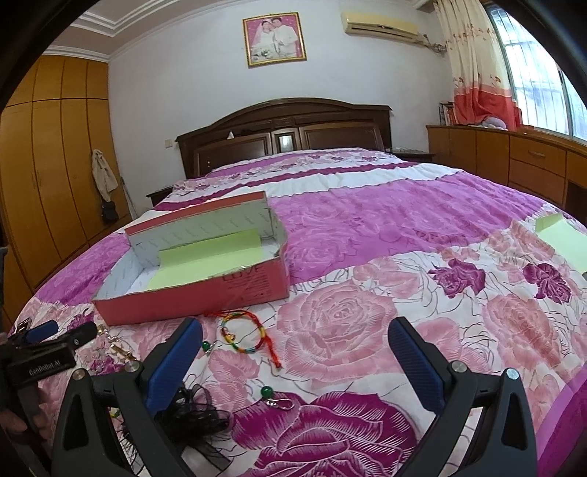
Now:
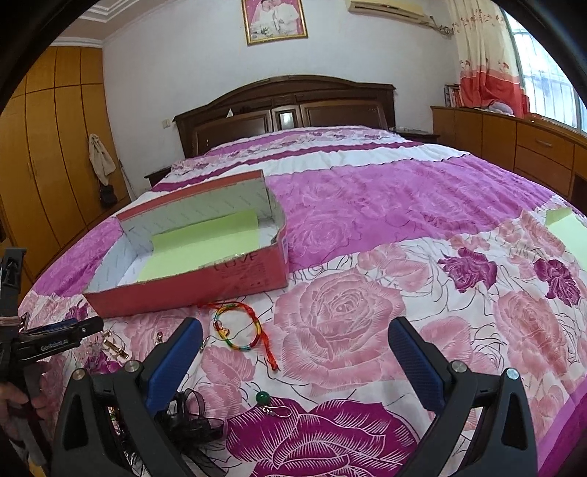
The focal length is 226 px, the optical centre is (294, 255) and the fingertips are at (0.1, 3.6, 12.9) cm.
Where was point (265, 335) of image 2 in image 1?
[269, 338]
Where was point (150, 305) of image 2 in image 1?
[158, 313]
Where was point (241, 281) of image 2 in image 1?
[246, 292]
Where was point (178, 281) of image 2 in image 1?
[187, 290]
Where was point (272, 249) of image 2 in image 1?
[275, 262]
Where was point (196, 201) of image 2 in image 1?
[202, 220]
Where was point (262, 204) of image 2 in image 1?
[264, 223]
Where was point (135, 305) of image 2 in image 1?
[144, 313]
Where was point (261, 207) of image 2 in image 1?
[263, 227]
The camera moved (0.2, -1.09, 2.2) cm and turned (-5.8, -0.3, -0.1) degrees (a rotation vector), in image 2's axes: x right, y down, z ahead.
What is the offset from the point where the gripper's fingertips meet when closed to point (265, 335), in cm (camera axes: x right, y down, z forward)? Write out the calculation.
Match in image 1: (269, 338)
Lens distortion: small
With the camera's turn undone = (269, 338) rotated by (5.8, 0.3, 0.1) degrees = (271, 313)
Shift in y = 313 - 335 = -22 px
Pixels from centre = 313 - 255 = 58 px
Depth = (focal length · move down - pixels from centre · move ahead) / shift = (226 · (-1.09) - 58 · 2.2) / (-22) = (-246.34 - 127.6) / (-22) = -373.94 / (-22) = 17.0 cm
Right of the camera ≈ -2.3 cm
Down from the camera ≈ 6.4 cm
From the fingertips = (right, down, depth) - fingertips = (-2.3, 6.4, 17.0) - (0.1, 3.6, 12.9) = (-2.4, 2.8, 4.1) cm
Between the fingers? no
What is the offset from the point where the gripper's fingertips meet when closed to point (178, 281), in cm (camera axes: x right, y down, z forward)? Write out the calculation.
Match in image 1: (187, 290)
Lens distortion: large, but it has little effect on this depth
With the camera's turn undone = (187, 290) rotated by (5.8, 0.3, 0.1) degrees = (190, 267)
Shift in y = 267 - 281 = -14 px
Pixels from centre = 267 - 255 = 12 px
Depth = (focal length · move down - pixels from centre · move ahead) / shift = (226 · (-1.09) - 12 · 2.2) / (-14) = (-246.34 - 26.4) / (-14) = -272.74 / (-14) = 19.5 cm
Right of the camera ≈ -11.1 cm
Down from the camera ≈ 2.5 cm
From the fingertips = (right, down, depth) - fingertips = (-11.1, 2.5, 19.5) - (0.1, 3.6, 12.9) = (-11.2, -1.1, 6.6) cm
Between the fingers? no
